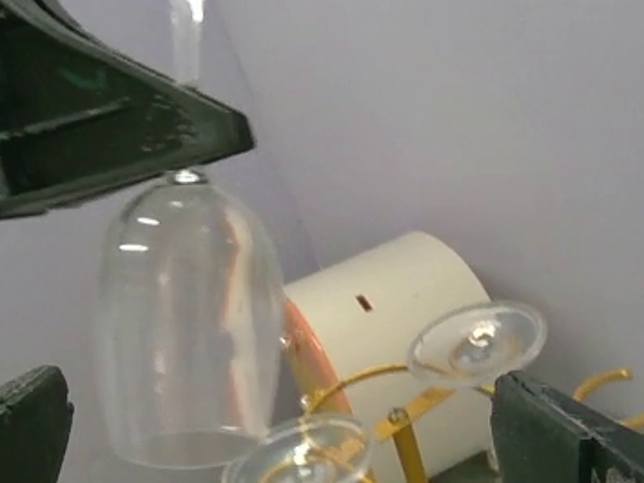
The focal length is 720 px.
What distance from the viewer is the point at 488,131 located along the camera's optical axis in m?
0.714

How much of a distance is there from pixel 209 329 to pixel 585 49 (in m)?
0.492

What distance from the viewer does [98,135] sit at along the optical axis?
246mm

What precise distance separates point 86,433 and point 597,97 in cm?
60.5

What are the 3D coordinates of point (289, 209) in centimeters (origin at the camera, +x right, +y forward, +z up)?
(-4.4, 94.8, 4.1)

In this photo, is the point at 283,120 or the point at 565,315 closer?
the point at 565,315

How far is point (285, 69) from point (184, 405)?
2.175 feet

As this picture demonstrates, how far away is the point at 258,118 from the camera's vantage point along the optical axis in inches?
36.07

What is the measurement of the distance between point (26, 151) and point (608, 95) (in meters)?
0.516

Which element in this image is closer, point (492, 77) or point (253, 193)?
point (492, 77)

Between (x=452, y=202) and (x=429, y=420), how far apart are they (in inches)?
9.82

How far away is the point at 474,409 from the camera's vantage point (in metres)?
0.672

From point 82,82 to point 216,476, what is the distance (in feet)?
2.336

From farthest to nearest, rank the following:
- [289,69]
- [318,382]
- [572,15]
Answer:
[289,69]
[318,382]
[572,15]

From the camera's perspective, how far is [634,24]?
58.0 cm

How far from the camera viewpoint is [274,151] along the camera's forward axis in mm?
932

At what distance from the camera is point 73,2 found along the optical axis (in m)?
0.757

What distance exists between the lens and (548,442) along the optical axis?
0.382 feet

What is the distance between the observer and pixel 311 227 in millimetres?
960

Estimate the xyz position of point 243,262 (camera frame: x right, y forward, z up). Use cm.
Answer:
(-2.7, 24.8, -0.7)

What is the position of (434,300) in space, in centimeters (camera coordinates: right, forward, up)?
(10.4, 66.4, -5.5)

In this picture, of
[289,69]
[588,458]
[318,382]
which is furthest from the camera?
[289,69]
